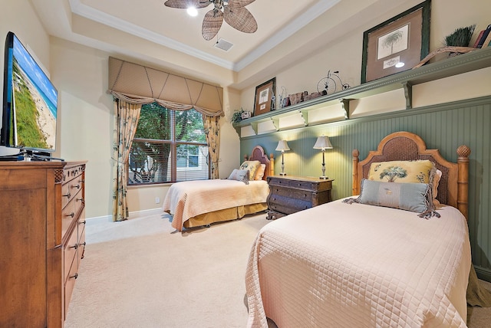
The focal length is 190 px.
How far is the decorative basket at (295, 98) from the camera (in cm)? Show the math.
Endpoints: (289, 99), (303, 96)
Actual size ≈ 26.7 cm
Size in the image = √((303 - 289)² + (99 - 96)²) = 14 px
Distance from the camera = focal length × actual size / size in the image = 190 × 26.7 / 14 = 362.4 cm
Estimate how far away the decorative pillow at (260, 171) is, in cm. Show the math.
Endpoints: (262, 163), (258, 180)
Actual size ≈ 37.7 cm
Size in the image = √((262 - 258)² + (180 - 163)²) = 17 px
Distance from the camera = focal length × actual size / size in the image = 190 × 37.7 / 17 = 421.4 cm
